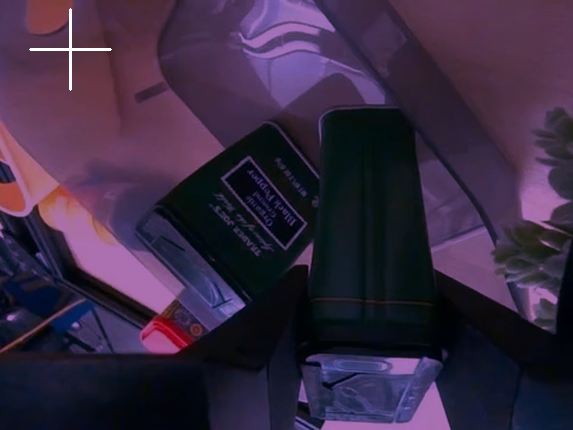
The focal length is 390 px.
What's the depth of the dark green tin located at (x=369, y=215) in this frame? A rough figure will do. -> 9cm
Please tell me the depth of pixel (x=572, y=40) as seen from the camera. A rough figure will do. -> 12cm
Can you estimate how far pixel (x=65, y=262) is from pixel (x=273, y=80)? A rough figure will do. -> 39cm
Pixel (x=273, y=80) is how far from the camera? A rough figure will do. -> 19cm
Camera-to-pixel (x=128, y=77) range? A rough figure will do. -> 23cm
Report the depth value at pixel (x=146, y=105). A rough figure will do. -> 24cm
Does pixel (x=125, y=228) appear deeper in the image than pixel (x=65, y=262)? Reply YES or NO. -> NO
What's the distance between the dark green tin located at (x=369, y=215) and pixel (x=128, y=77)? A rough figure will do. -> 19cm
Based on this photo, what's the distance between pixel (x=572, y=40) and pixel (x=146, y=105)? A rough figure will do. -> 22cm
